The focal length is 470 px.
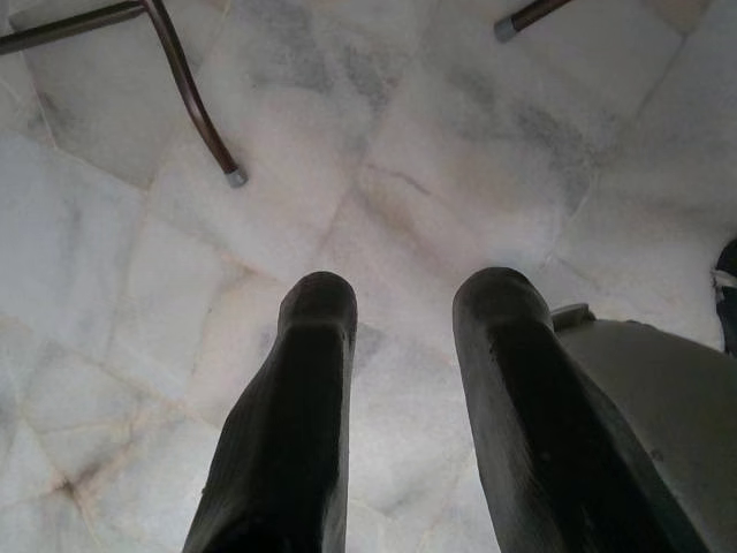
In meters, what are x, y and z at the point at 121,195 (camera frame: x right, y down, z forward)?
(-0.364, -0.116, 0.688)

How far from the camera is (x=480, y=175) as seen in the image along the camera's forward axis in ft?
1.972

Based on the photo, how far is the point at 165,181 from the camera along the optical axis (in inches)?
26.49

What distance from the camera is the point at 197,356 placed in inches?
27.12

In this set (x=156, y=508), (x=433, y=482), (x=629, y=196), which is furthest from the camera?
(x=156, y=508)

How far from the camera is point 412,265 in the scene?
0.622 meters

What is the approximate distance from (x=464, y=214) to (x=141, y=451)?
1.946ft

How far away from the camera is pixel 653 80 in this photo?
0.565m

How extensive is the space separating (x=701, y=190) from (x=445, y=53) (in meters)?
0.351

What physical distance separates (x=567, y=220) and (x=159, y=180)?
55.4 centimetres

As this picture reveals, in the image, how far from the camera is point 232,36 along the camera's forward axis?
64.0cm

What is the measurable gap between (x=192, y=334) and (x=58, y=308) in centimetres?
22.6

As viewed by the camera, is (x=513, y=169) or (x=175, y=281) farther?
(x=175, y=281)

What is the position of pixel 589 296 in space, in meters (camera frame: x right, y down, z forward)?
(0.269, 0.026, 0.591)

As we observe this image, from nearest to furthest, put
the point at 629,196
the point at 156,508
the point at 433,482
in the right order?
the point at 629,196, the point at 433,482, the point at 156,508

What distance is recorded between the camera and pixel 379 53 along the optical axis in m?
0.615

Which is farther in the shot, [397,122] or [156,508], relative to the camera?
[156,508]

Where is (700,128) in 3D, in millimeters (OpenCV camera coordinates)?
(387, -173, 560)

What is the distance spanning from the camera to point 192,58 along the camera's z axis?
649mm

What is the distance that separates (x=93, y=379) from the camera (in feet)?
2.376

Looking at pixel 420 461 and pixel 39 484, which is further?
pixel 39 484

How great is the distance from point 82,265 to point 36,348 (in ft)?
0.521

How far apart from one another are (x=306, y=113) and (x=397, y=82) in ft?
0.414
